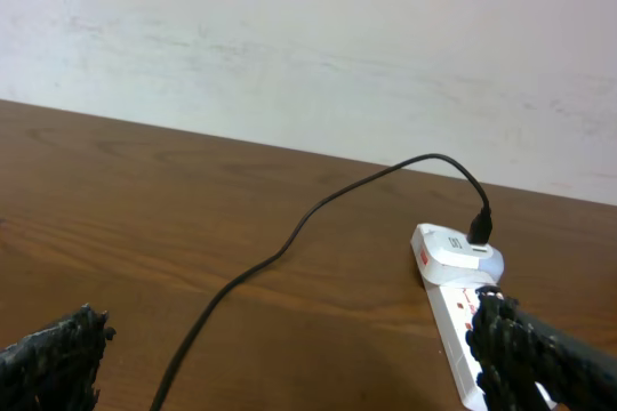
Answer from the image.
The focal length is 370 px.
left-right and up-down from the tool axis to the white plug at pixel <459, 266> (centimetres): right 15 and down 11
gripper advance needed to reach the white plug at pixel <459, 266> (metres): 0.19
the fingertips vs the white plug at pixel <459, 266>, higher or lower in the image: lower
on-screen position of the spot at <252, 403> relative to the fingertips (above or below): below
